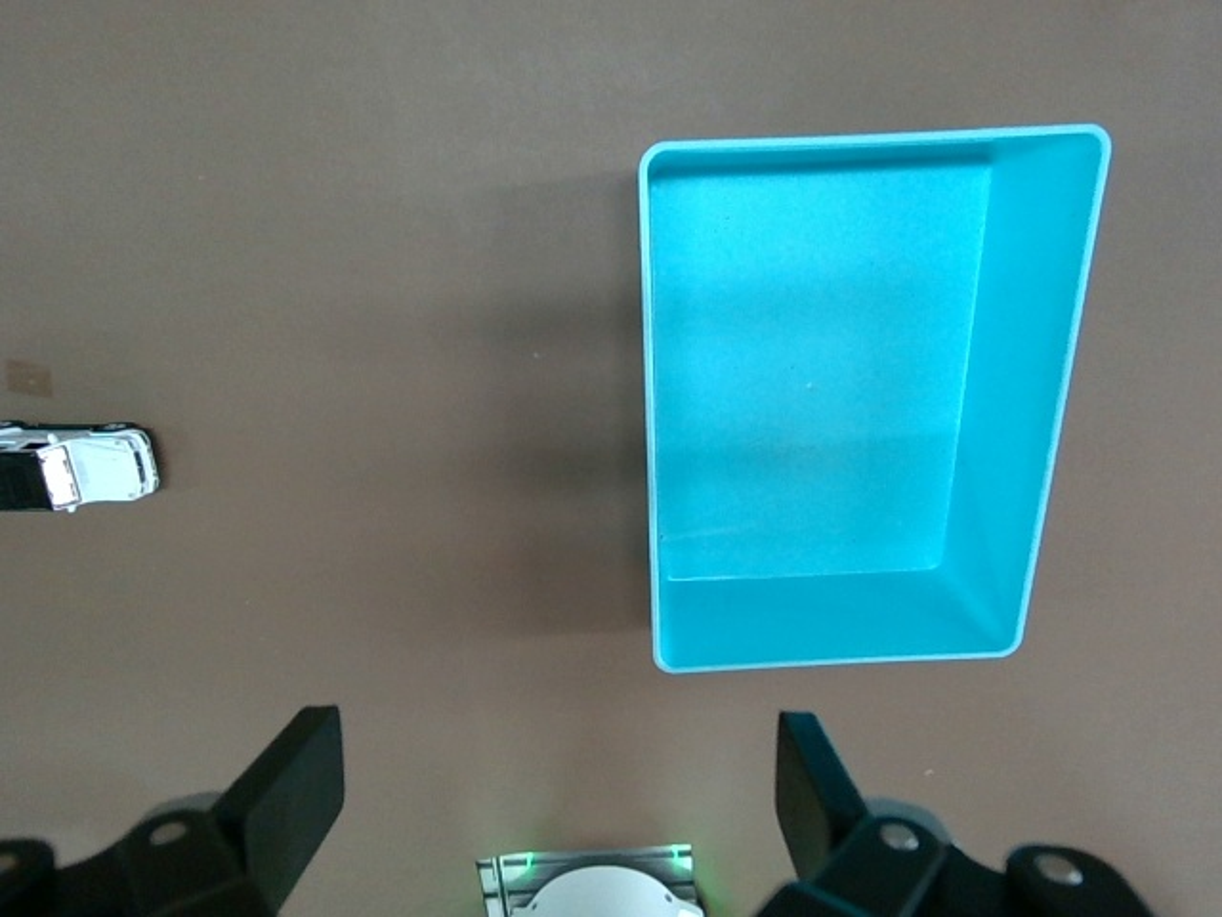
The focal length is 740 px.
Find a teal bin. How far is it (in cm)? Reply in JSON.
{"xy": [863, 300], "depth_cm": 49.6}
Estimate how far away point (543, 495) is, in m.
0.545
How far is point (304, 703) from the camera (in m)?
0.609
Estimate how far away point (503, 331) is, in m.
0.502
